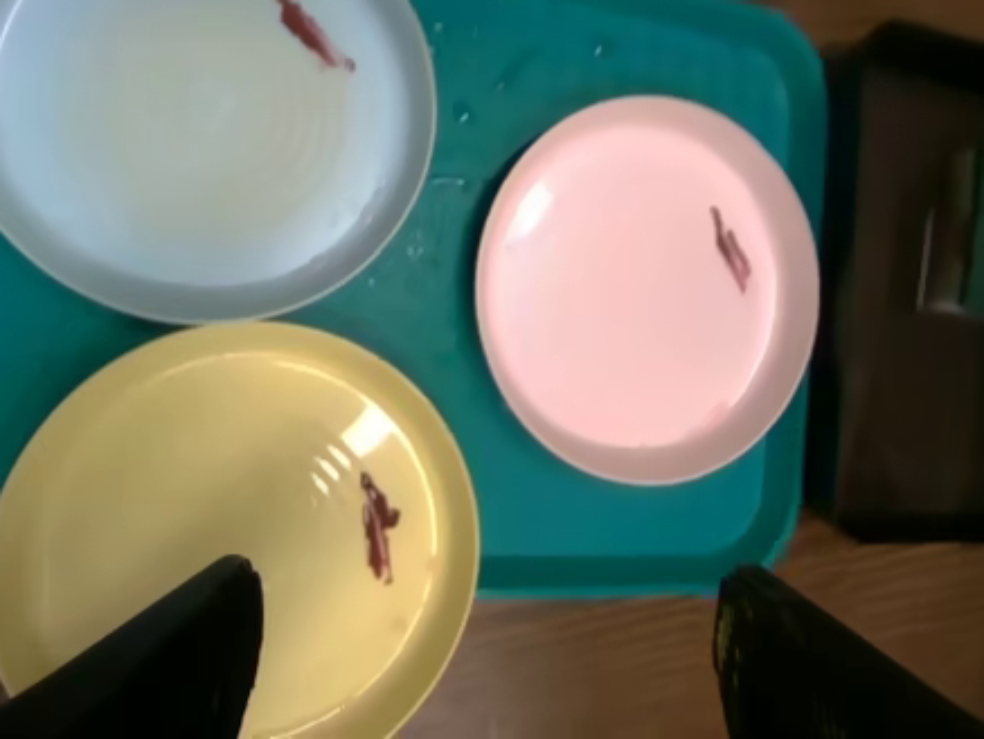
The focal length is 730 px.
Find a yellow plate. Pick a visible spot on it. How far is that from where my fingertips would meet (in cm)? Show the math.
Where the fingertips would meet: pixel (481, 594), depth ≈ 9.5 cm
Yellow plate: pixel (199, 458), depth ≈ 30.1 cm
Forward = object depth - fingertip depth = 30.1 - 9.5 = 20.6 cm
Right of the fingertips ≈ -11.9 cm
Down from the fingertips ≈ 1.7 cm
Straight-line distance = √(forward² + right² + down²) = √(20.6² + (-11.9)² + 1.7²) = 23.9 cm
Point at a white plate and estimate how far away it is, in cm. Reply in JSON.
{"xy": [194, 156], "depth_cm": 30.4}
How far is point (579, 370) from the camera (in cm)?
35.8
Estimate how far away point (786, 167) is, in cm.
39.7
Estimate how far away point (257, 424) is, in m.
0.309
